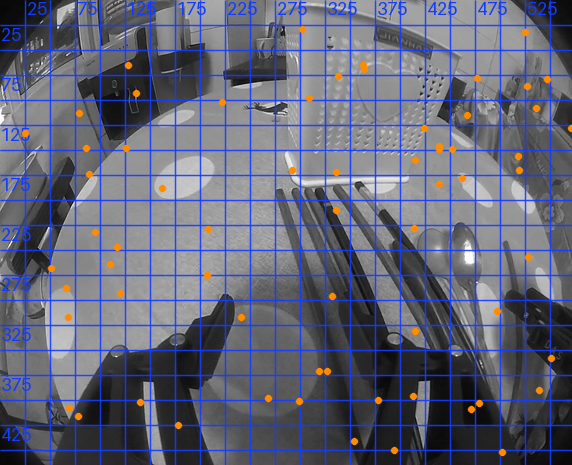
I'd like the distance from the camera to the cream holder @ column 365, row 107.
about 13.4 centimetres
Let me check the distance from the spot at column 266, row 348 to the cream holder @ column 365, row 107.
about 17.7 centimetres
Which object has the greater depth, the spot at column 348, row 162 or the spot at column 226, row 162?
the spot at column 226, row 162
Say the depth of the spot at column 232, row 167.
about 21.0 centimetres
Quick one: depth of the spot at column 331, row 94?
about 12.3 centimetres
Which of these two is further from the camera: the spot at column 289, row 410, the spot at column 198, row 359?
the spot at column 289, row 410
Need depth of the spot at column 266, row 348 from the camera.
about 11.6 centimetres
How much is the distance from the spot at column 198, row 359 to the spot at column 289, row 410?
about 6.6 centimetres
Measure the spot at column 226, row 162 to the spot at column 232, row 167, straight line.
about 1.3 centimetres
